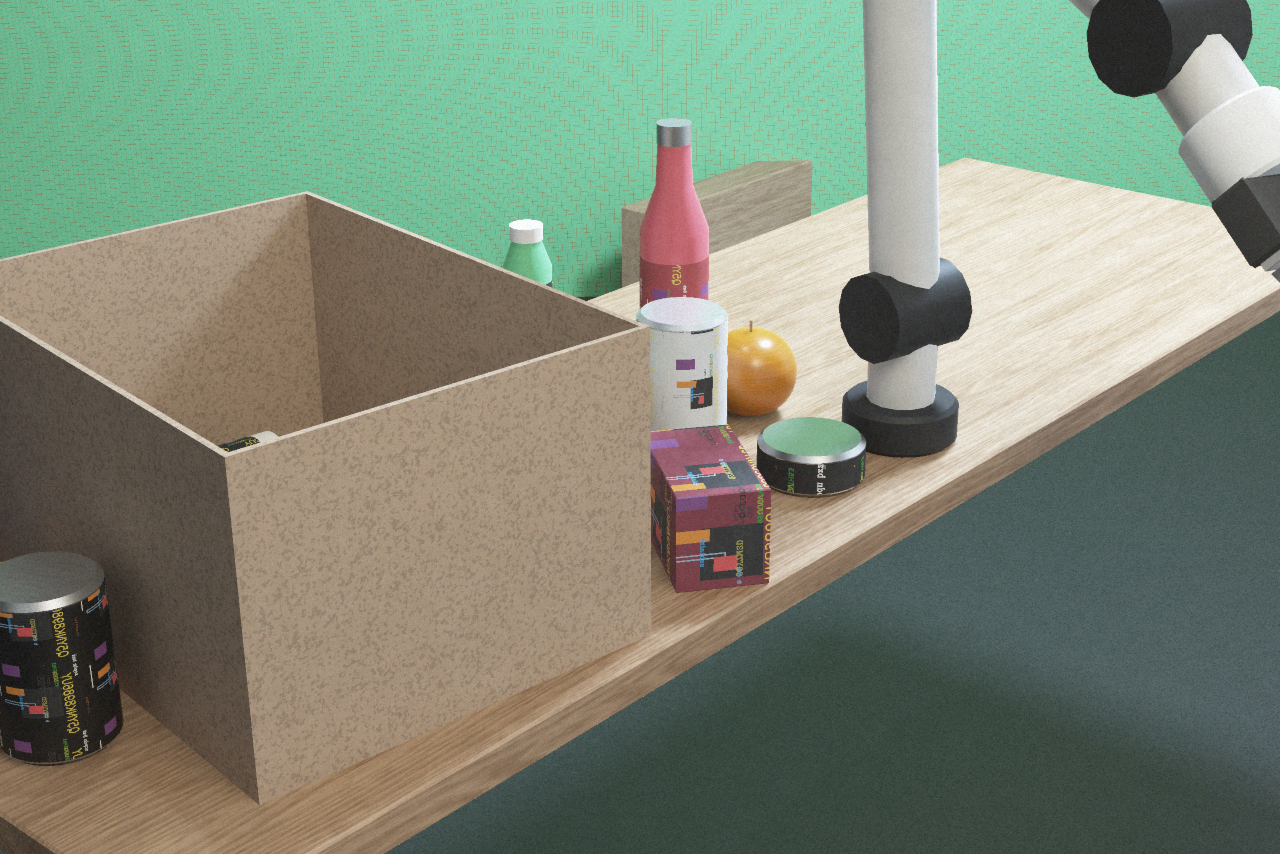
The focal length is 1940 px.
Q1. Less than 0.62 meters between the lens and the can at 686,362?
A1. No.

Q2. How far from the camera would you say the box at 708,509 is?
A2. That's 1.33 meters.

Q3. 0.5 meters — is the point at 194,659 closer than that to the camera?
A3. No.

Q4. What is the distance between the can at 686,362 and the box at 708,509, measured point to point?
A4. 0.23 meters

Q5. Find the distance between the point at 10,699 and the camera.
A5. 1.14 meters from the camera.

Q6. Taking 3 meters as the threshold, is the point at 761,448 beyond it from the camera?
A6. No.

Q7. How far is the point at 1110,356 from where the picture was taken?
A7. 1.76 meters or so.

